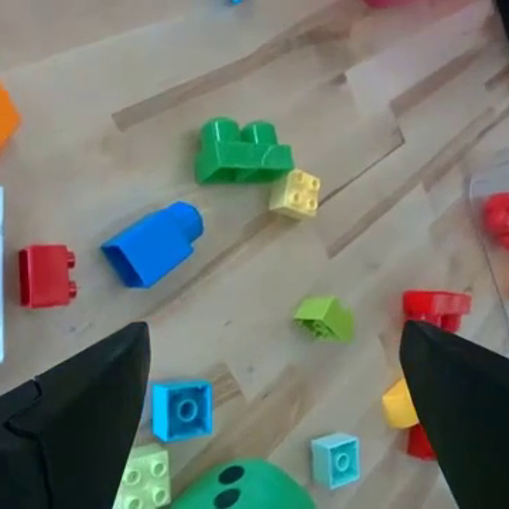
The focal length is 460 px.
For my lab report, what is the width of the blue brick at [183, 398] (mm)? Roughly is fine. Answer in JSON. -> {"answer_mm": 36}
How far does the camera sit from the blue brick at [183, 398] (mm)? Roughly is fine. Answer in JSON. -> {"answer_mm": 283}
